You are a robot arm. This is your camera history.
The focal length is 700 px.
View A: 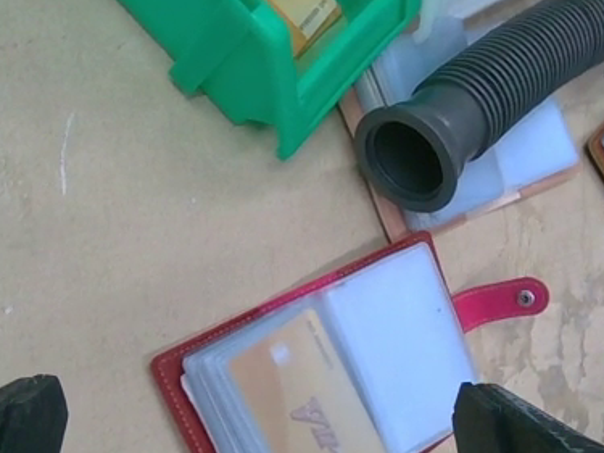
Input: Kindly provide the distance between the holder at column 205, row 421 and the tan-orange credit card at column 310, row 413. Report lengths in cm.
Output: 4.7 centimeters
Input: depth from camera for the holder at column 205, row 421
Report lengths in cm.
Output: 28.7 centimeters
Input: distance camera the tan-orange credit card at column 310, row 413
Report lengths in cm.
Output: 30.3 centimeters
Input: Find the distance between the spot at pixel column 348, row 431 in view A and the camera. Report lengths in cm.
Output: 31.2 centimeters
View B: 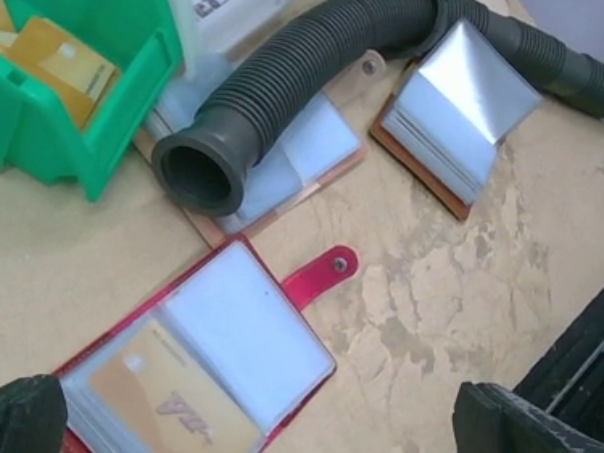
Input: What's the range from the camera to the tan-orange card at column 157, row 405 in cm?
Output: 34.0 centimeters
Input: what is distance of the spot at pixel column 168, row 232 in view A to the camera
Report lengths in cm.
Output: 30.8 centimeters
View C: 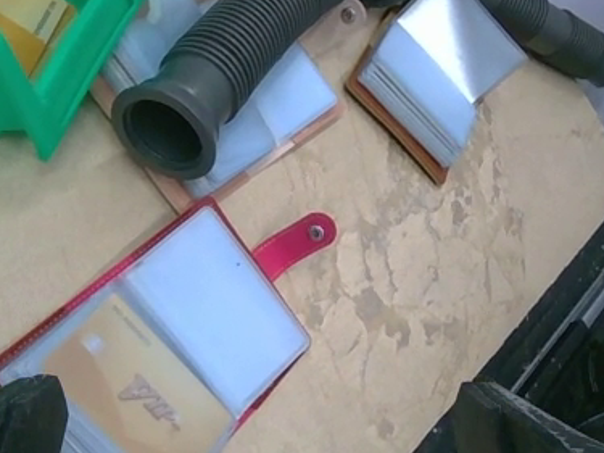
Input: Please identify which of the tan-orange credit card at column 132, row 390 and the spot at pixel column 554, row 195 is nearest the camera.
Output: the tan-orange credit card at column 132, row 390
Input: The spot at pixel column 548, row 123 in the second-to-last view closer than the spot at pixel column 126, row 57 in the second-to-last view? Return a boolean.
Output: false
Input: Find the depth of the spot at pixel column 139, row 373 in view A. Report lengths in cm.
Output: 28.8 centimeters
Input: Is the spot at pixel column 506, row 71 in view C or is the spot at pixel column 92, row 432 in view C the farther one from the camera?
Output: the spot at pixel column 506, row 71 in view C
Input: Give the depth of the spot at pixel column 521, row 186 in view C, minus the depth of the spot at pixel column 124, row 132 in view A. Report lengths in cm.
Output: 27.7 centimeters
